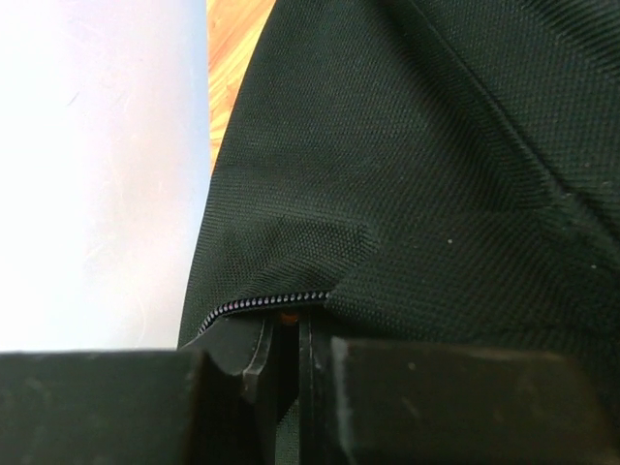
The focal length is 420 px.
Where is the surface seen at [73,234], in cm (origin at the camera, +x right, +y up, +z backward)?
(-34.5, -0.4, -58.4)

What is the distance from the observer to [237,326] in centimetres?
9.2

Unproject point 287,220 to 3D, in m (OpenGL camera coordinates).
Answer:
(-0.007, 0.004, -0.129)

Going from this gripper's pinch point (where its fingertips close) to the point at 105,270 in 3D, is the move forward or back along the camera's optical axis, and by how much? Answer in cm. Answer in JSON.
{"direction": "forward", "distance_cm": 45.7}

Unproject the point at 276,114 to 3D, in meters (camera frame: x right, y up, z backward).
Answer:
(-0.013, 0.046, -0.163)

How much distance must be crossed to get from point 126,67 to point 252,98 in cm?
53.5

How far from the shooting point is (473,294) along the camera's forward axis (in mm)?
93

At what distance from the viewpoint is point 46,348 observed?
575mm

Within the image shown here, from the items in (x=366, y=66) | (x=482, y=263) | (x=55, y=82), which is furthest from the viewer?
(x=55, y=82)

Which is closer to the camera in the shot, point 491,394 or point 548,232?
point 491,394

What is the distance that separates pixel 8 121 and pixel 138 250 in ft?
0.813

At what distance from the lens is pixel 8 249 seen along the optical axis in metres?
0.548

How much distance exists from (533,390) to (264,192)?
0.115m

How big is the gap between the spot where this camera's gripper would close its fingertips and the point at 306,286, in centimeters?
4.3

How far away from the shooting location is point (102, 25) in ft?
1.934

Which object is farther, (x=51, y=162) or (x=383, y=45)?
(x=51, y=162)

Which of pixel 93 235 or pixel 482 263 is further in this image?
pixel 93 235

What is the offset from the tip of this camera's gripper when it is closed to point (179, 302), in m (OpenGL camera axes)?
(-0.196, -0.096, -0.508)

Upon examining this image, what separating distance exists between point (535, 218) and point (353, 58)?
90 millimetres

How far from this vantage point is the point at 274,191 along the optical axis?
138 mm

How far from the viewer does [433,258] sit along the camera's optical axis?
9.9cm

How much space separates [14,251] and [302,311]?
60.9cm

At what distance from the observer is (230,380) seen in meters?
0.042

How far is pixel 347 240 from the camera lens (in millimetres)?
115

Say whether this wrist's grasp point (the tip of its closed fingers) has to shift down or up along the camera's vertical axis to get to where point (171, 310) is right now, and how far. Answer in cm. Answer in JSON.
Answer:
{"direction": "down", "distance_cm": 10.7}

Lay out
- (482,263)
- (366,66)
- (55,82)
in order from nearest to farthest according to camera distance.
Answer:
1. (482,263)
2. (366,66)
3. (55,82)

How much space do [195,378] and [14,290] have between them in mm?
662
